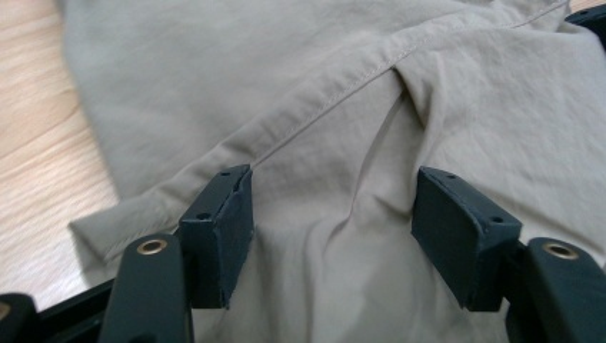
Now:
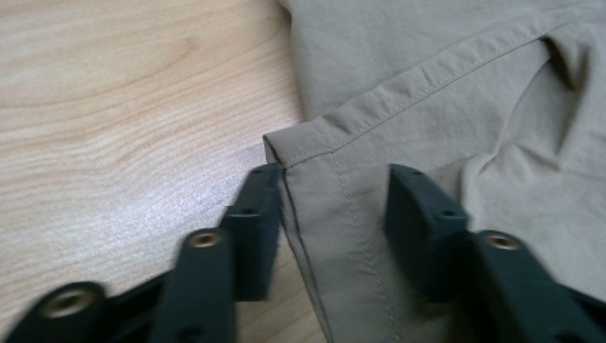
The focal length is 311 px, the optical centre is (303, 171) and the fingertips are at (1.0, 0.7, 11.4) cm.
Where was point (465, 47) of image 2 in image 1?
[309, 89]
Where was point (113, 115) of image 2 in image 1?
out of view
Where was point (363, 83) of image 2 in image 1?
[191, 153]
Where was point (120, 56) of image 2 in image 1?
out of view
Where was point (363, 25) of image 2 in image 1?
[174, 87]
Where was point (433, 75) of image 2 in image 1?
[276, 127]
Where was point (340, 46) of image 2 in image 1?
[152, 116]
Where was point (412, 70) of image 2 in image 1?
[248, 127]
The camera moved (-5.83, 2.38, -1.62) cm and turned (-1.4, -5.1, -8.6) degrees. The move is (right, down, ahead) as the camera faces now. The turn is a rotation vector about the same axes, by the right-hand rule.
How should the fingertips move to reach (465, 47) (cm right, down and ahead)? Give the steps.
In image 1: (309, 89)
Lens distortion: small
Corrected for the turn = (309, 89) rotated by (1.4, 5.1, 8.6) degrees = (350, 84)
Disparity in x = 350 - 465 = -115 px
Pixels from centre = 350 - 303 = 47 px
Depth = (focal length × move right - pixels from centre × move ahead) / disparity = (311 × (-5.83) - 47 × (-1.62)) / (-115) = (-1813.13 - (-76.14)) / (-115) = -1736.99 / (-115) = 15.1 cm
Right of the camera = (x - centre x) × depth / focal length = (465 - 303) × 15.1 / 311 = 7.9 cm
Down from the camera = (y - centre y) × depth / focal length = (47 - 171) × 15.1 / 311 = -6.0 cm
From the fingertips = (right, down, depth) - fingertips = (7.9, -6.0, 15.1) - (1.0, 0.7, 11.4) = (6.9, -6.7, 3.7) cm
Would closing now pinch that exact spot? no
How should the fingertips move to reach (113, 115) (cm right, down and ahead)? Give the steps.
In image 1: out of view, so can't triangulate
Depth by eye ≈ 12.0 cm
Right of the camera = (x - centre x) × depth / focal length = (113 - 303) × 12.0 / 311 = -7.3 cm
Down from the camera = (y - centre y) × depth / focal length = (115 - 171) × 12.0 / 311 = -2.2 cm
From the fingertips = (right, down, depth) - fingertips = (-7.3, -2.2, 12.0) - (1.0, 0.7, 11.4) = (-8.3, -2.9, 0.6) cm
Would closing now pinch that exact spot? no
